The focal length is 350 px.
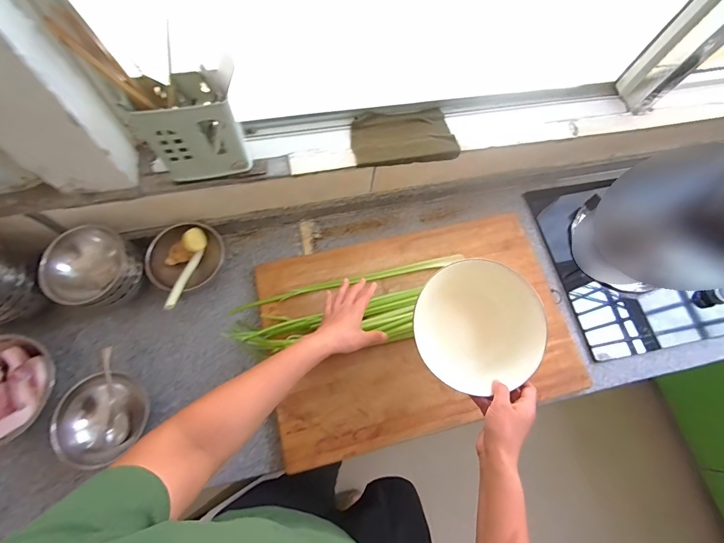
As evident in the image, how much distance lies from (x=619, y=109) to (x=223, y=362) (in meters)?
1.01

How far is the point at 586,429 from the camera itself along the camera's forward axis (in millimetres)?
1681

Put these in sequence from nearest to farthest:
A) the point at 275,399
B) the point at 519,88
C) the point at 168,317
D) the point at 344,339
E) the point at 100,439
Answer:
the point at 275,399, the point at 344,339, the point at 100,439, the point at 168,317, the point at 519,88

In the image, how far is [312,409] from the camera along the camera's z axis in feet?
2.06

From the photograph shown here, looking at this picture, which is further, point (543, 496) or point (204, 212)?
point (543, 496)

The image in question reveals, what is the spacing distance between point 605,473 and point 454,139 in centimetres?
174.7

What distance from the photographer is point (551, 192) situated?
0.93m

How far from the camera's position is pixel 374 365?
0.66m

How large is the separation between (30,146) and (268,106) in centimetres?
37.0

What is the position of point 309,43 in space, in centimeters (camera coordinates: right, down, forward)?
(-9.8, -42.4, 65.1)

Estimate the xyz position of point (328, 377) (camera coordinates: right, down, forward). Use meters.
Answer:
(-0.062, 0.197, 0.648)

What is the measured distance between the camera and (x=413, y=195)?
80.1cm

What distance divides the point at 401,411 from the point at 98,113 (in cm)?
70.3

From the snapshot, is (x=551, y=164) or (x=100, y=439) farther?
(x=551, y=164)

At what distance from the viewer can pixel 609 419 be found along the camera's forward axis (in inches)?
63.94

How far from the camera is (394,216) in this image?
80.8 centimetres

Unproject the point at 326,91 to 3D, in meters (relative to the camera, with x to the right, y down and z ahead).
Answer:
(-0.072, -0.373, 0.722)

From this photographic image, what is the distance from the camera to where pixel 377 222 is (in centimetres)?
80.1

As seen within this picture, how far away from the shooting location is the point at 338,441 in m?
0.62

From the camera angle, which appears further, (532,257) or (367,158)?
(532,257)

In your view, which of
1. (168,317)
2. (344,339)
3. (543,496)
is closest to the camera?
(344,339)

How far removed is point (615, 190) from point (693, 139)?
0.19 metres

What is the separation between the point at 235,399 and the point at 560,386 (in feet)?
1.97
